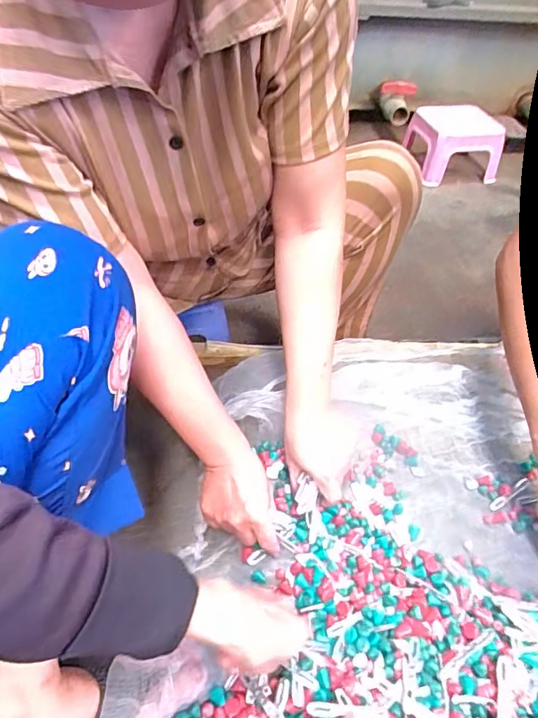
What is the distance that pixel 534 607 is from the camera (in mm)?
483

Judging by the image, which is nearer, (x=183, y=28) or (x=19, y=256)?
(x=19, y=256)

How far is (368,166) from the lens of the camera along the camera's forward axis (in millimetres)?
607

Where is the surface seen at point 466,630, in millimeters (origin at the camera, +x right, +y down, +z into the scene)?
(193, 265, 465)

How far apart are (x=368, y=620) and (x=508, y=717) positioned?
0.135 m

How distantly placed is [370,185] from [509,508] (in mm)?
444

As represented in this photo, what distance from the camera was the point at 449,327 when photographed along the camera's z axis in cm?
104.1

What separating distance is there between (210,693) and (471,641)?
0.827ft

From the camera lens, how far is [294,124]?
45.7 centimetres

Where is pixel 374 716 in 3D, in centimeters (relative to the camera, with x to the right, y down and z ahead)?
(9.2, 31.1, 41.5)

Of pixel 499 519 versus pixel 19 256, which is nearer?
pixel 19 256

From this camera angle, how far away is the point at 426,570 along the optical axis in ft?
1.748

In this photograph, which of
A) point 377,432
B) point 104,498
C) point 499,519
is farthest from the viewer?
point 377,432

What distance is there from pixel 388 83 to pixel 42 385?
171.7cm

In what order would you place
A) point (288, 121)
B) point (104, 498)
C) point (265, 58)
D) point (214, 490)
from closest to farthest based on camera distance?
point (104, 498), point (265, 58), point (288, 121), point (214, 490)

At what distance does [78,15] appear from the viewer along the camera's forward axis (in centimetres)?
33.3

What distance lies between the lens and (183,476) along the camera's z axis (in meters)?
0.617

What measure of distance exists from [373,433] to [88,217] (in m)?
0.450

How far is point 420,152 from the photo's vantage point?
1634 millimetres

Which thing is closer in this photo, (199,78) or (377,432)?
(199,78)

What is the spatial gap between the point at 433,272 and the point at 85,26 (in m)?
0.976

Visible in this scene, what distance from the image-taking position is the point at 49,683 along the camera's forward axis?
1.227ft

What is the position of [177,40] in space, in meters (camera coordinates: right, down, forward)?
(-0.072, -0.252, 0.376)
